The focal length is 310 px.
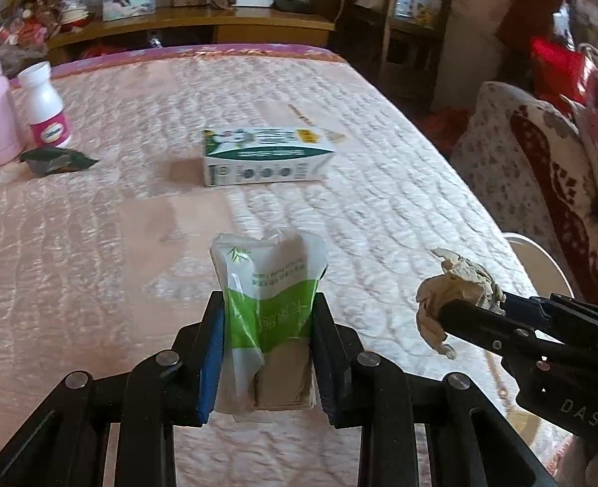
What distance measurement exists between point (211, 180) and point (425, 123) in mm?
1306

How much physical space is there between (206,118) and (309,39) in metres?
1.184

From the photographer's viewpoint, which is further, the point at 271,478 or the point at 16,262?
the point at 16,262

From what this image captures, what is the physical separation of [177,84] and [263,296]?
0.433 metres

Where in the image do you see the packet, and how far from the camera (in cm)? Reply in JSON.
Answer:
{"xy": [269, 297], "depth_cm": 11.1}

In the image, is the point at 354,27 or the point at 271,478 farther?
the point at 354,27

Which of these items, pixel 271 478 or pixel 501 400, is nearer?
pixel 271 478

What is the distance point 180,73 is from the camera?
43.7 cm

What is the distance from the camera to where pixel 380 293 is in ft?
0.759

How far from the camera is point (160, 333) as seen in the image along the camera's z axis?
0.180m

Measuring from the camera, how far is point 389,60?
4.067 feet

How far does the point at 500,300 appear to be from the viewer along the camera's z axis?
0.489 feet

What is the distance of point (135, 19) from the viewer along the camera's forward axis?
0.945m

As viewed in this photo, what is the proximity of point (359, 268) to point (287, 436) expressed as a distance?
0.458ft

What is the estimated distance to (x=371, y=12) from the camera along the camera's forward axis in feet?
3.672

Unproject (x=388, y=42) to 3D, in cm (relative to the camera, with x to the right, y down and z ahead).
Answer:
(42.7, -88.7, 111.8)

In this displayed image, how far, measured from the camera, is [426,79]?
4.226 ft

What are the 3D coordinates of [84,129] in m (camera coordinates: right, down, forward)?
(-0.273, -0.145, 0.303)
